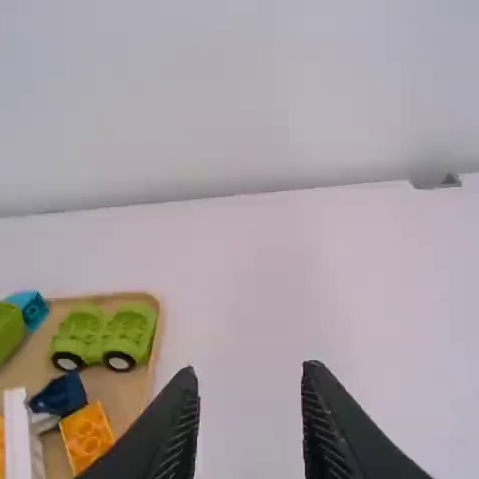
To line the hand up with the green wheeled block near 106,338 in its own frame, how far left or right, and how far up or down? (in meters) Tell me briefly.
You'd move 0.131 m left and 0.163 m down.
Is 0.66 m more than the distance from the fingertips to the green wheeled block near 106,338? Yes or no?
Yes.
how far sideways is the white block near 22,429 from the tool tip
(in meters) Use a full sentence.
I need to move sideways to line up with the white block near 22,429, and the move is 0.161 m left.
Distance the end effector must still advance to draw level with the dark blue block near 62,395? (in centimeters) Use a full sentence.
The axial distance from the jaws to the dark blue block near 62,395 is 15.0 cm.
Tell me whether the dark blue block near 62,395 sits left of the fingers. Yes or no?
Yes.
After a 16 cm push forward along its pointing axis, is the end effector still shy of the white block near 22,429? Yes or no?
No.
